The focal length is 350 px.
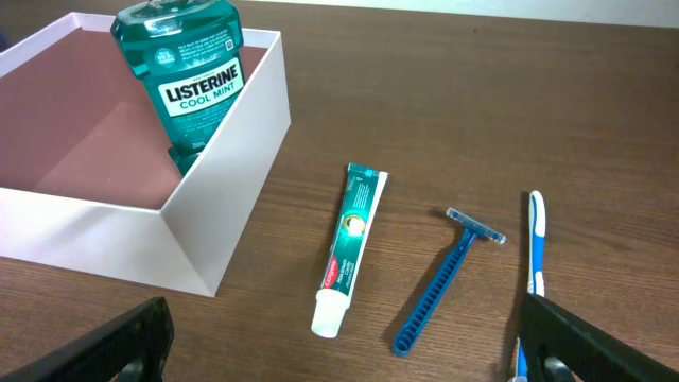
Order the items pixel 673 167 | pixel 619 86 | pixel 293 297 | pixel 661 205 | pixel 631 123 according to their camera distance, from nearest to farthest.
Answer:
pixel 293 297, pixel 661 205, pixel 673 167, pixel 631 123, pixel 619 86

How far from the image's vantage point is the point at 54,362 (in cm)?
6.2

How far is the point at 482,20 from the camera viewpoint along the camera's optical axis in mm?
530

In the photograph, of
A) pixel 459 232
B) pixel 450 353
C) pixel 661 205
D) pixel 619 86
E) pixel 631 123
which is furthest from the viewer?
pixel 619 86

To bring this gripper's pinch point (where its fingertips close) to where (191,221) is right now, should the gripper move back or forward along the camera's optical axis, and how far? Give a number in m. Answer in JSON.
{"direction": "forward", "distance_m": 0.091}

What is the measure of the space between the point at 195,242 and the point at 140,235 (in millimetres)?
28

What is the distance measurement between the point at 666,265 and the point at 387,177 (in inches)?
8.31

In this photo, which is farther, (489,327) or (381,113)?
(381,113)

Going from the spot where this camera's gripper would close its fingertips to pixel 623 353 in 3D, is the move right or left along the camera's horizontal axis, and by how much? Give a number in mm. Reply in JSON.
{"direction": "right", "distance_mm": 53}

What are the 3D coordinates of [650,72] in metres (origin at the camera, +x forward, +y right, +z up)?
(0.427, 0.393, 0.146)

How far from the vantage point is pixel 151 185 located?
29.2 cm

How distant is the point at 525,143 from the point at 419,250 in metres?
0.173

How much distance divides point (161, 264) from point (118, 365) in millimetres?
139

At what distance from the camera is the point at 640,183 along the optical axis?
0.300 meters

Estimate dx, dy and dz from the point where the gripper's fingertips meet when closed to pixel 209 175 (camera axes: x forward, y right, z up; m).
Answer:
(0.100, -0.072, 0.043)

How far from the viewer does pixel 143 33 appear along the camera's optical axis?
198 millimetres

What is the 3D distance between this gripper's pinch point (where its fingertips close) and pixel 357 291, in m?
0.141

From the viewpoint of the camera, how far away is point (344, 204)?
0.865 feet

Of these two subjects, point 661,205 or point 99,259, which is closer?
point 99,259

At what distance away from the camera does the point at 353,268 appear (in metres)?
0.223

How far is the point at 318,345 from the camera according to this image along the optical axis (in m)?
0.208

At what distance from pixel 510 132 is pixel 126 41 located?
13.12 inches

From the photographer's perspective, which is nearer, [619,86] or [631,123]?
[631,123]

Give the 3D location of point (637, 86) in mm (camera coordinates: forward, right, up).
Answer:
(405, 358, 123)

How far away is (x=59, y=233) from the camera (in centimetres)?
19.7

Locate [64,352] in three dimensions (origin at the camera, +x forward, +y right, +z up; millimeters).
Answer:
(65, -52, -31)

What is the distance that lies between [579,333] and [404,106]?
1.078ft
